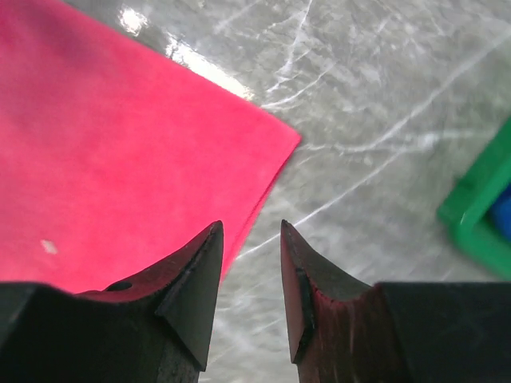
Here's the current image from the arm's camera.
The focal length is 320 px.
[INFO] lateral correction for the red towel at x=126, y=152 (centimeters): 11.8 to the left
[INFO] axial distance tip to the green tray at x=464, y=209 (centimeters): 5.6
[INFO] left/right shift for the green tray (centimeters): 15.5 to the right
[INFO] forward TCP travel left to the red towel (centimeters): 12.6
